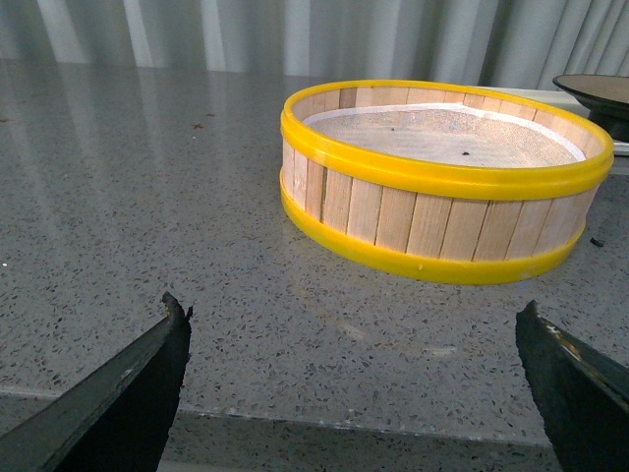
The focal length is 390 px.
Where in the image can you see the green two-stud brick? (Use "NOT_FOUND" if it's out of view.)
NOT_FOUND
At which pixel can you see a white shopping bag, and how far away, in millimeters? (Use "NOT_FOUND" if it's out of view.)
NOT_FOUND
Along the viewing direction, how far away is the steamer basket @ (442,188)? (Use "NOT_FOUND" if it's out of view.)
~189 mm
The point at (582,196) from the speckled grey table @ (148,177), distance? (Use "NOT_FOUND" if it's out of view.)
~305 mm
